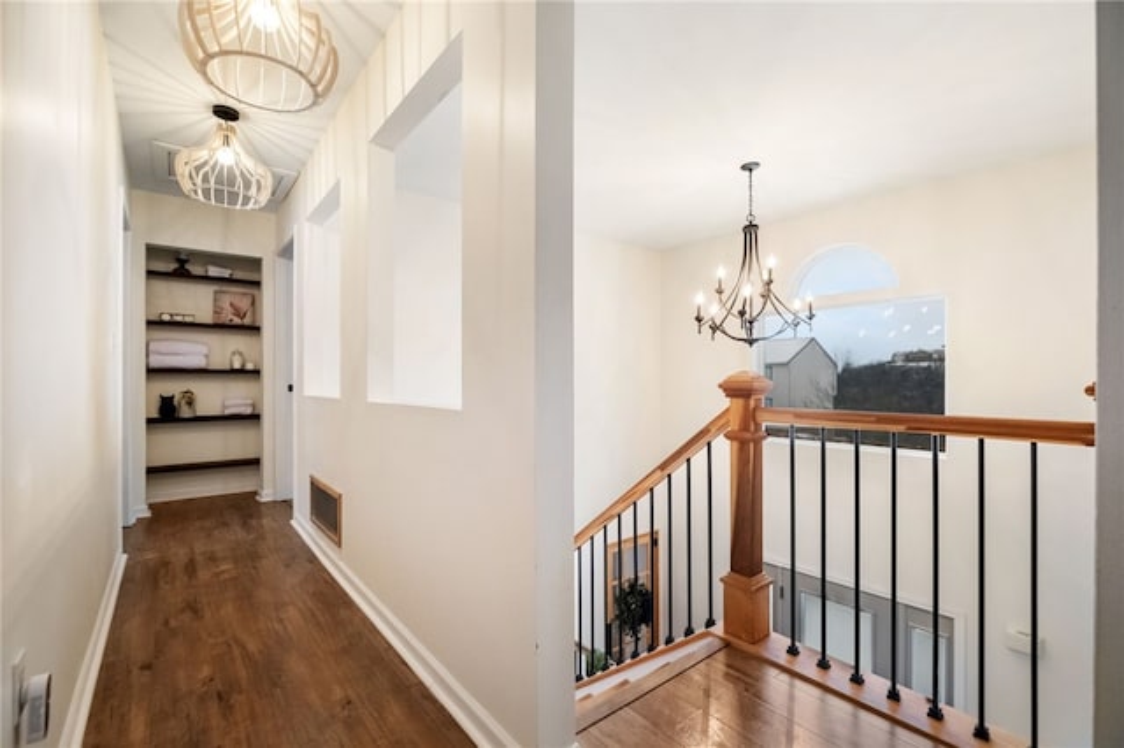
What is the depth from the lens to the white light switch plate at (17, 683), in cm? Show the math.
Edges: (18, 651), (17, 725)
Real size across the view ~ 15.7 cm
Size in the image = sqrt((18 - 17)**2 + (725 - 651)**2) = 74 px
Focal length ~ 480 px
Depth = focal length * real size / size in the image = 480 * 15.7 / 74 = 101.8 cm
